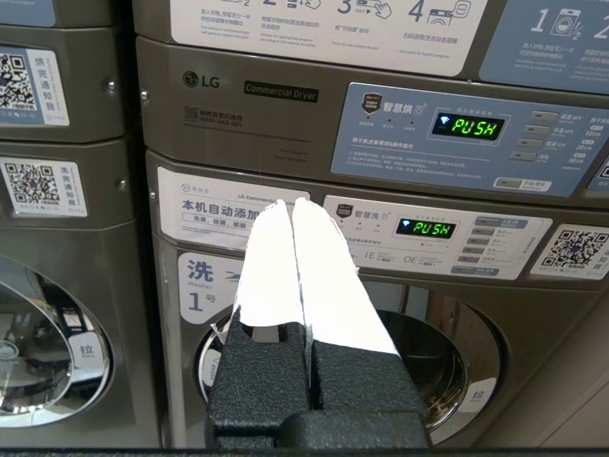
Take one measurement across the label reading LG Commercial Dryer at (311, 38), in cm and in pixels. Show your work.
True size: about 28.3 cm
Edges: (174, 38), (473, 38)
Size in pixels = 473 - 174 = 299 px
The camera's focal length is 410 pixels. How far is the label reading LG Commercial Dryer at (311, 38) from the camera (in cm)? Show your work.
Depth = focal length * true size / size in pixels = 410 * 28.3 / 299 = 38.8 cm
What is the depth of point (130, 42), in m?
0.478
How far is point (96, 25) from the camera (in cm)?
44.1
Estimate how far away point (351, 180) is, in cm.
47.6
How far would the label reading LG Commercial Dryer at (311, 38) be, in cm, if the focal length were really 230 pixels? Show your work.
Depth = focal length * true size / size in pixels = 230 * 28.3 / 299 = 21.8 cm
